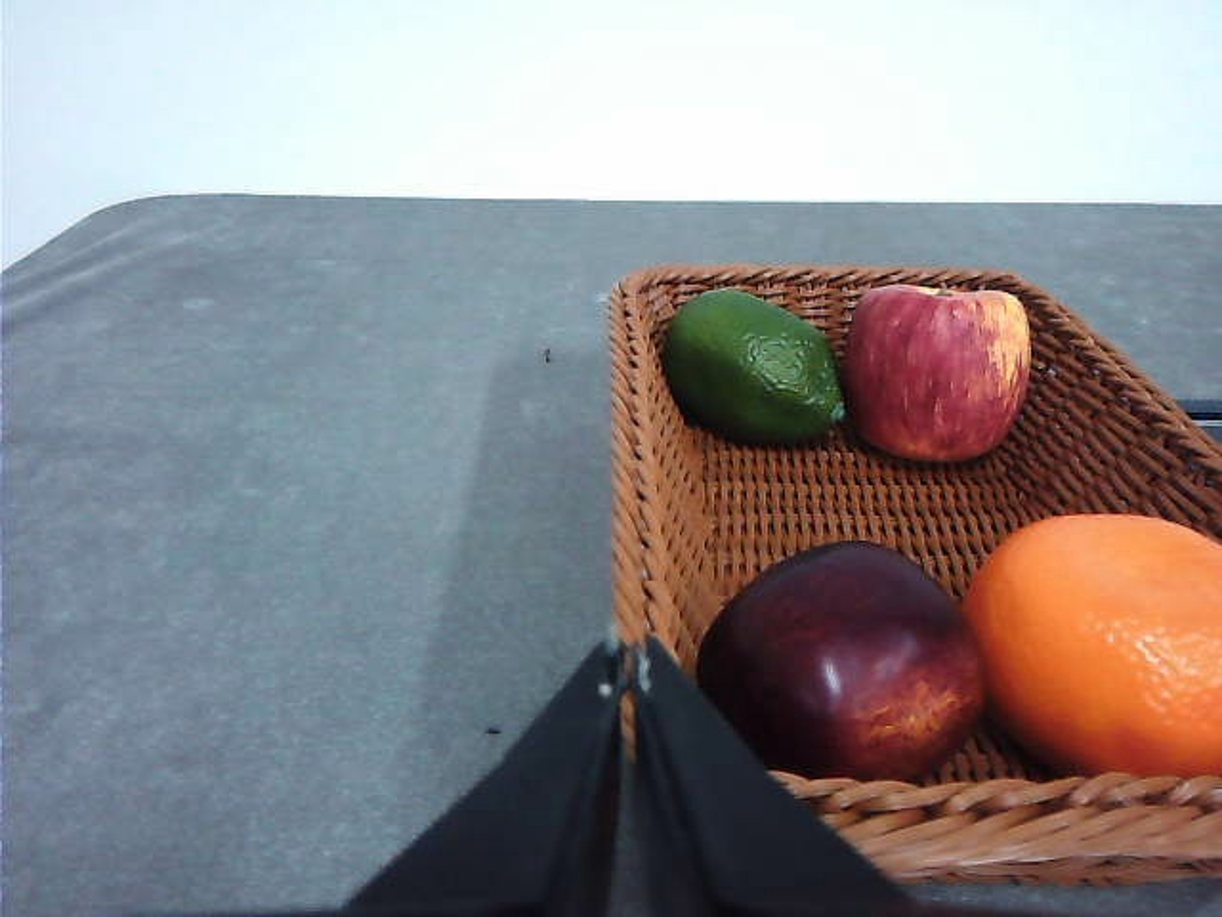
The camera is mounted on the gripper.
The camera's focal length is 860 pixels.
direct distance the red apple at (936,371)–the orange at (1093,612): 5.4 inches
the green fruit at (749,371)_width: 2.3 inches
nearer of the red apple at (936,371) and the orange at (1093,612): The orange
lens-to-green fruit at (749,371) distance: 13.6 inches
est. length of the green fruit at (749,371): 3.2 inches
